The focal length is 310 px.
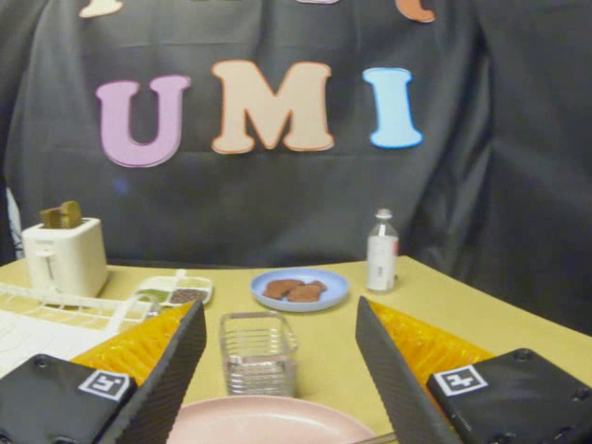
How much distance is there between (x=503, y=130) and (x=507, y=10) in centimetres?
66.0

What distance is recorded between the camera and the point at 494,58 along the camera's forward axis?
954 millimetres

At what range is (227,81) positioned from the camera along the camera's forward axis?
85.5 centimetres

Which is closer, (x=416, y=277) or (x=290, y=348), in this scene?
(x=290, y=348)

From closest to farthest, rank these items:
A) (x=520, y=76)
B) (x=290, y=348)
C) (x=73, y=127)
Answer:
(x=290, y=348), (x=73, y=127), (x=520, y=76)

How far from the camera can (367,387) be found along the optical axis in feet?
1.110

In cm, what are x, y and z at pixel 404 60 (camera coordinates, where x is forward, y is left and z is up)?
(98.1, -42.7, 69.4)

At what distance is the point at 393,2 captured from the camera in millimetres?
926

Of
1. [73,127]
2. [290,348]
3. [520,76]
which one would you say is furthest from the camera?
[520,76]

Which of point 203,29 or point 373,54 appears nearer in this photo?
point 203,29

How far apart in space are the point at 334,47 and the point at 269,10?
0.282 metres

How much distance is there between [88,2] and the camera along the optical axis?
0.630 m

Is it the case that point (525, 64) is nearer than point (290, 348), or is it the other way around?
point (290, 348)

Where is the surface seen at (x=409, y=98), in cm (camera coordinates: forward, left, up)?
(100.1, -42.4, 50.9)

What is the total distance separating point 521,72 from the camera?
33.37 inches

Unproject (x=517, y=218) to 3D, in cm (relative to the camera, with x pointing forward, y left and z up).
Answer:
(93.8, -81.9, -1.4)

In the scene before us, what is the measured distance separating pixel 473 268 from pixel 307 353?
99.4 cm

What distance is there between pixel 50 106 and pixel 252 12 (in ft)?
2.530

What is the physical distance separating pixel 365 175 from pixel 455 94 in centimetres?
53.9

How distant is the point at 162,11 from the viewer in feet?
2.413

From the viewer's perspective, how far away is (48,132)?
695mm

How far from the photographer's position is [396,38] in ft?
3.153

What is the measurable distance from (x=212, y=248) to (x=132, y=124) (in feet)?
1.660
